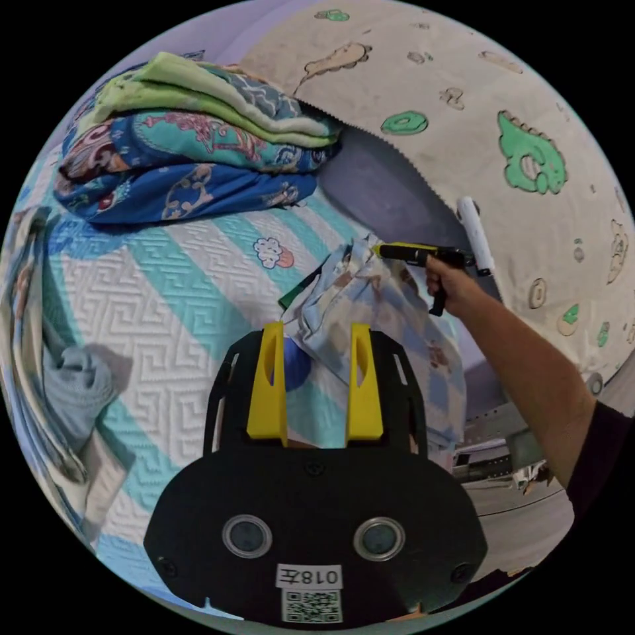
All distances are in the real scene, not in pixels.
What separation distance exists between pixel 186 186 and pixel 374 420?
0.261 meters

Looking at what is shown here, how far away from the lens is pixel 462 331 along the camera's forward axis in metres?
0.459

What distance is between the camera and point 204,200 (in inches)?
6.71

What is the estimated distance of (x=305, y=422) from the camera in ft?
0.518

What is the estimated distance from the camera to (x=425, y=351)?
0.261 m

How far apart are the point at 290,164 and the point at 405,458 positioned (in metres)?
0.394

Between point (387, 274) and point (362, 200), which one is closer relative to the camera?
point (387, 274)

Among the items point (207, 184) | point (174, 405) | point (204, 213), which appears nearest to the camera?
point (174, 405)

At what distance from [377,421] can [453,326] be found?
0.530m

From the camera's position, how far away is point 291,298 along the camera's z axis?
0.691 ft

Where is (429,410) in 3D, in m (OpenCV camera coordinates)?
(0.138, 0.109, 0.197)

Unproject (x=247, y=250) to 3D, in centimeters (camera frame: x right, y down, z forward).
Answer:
(-9.5, -9.5, 22.0)

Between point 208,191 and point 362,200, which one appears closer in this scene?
point 208,191

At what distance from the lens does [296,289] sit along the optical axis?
22.1 centimetres

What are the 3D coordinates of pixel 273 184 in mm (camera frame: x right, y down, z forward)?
(-80, -233, 257)

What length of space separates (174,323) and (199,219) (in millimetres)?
156

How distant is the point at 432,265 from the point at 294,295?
205mm

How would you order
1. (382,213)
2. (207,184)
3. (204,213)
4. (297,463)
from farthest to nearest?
(382,213) → (204,213) → (207,184) → (297,463)

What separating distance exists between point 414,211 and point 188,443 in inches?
20.26

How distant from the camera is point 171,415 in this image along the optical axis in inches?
3.86

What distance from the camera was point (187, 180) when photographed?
0.433 feet

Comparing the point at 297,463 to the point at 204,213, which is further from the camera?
the point at 204,213

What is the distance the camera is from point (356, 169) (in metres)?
0.342
